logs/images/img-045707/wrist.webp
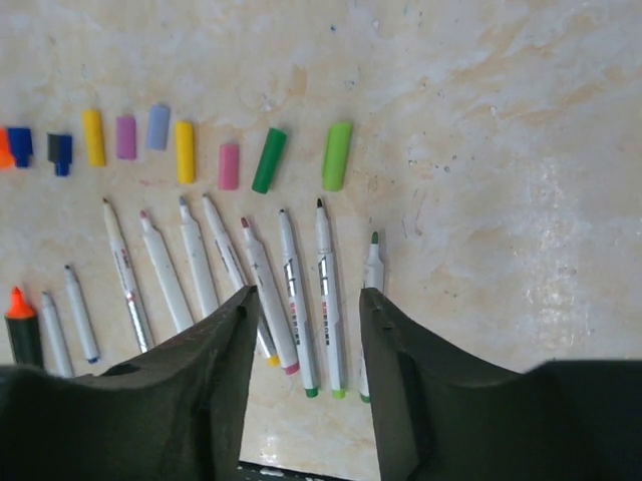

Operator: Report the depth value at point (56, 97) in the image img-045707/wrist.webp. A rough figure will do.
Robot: About 0.31 meters.
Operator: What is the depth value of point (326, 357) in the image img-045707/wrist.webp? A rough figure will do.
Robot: About 0.27 meters.
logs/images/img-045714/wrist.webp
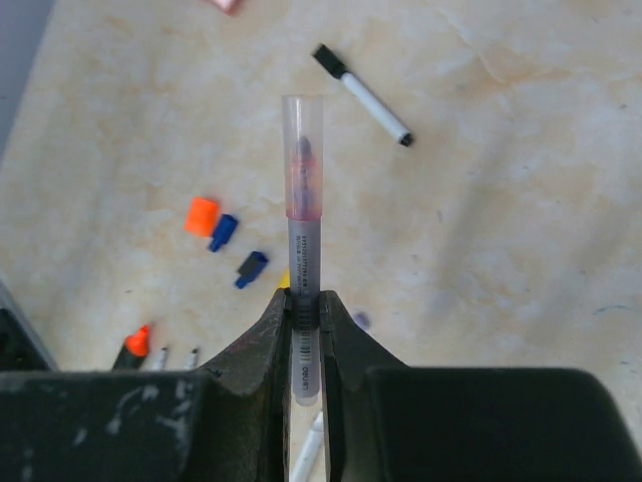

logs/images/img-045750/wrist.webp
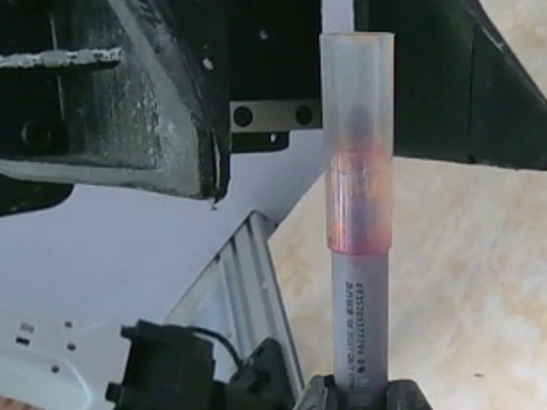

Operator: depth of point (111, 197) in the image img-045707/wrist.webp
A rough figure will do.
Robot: About 0.31 meters.
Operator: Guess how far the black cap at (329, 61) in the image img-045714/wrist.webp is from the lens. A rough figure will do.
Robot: About 0.28 meters.
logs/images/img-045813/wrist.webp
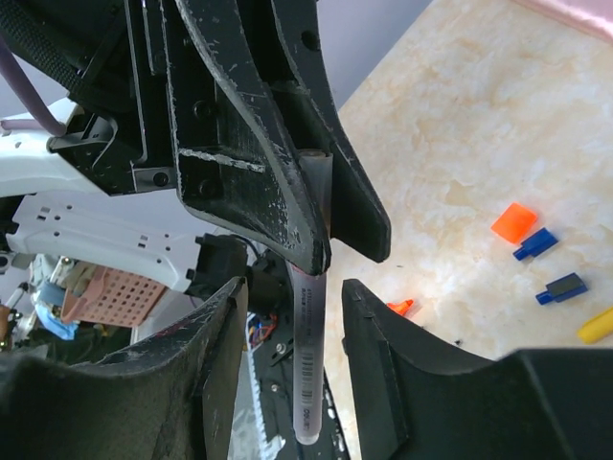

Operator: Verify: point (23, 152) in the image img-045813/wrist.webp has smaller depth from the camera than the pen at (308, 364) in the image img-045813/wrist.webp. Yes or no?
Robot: No.
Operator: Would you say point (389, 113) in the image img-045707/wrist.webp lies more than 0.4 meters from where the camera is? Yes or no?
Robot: No.
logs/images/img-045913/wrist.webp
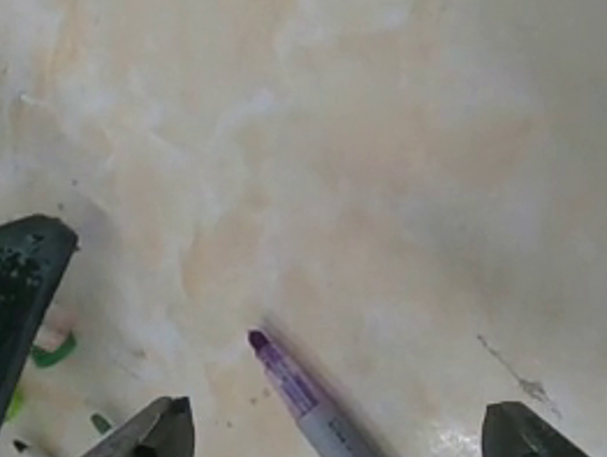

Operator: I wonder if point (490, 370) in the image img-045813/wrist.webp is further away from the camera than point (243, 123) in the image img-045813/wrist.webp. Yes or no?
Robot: No.
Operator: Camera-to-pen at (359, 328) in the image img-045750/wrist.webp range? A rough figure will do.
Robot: About 0.13 meters.
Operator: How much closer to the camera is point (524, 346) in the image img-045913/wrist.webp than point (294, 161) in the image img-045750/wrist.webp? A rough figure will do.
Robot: 0.59 meters.
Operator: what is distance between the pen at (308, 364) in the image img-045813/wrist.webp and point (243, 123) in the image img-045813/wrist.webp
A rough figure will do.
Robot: About 0.09 meters.
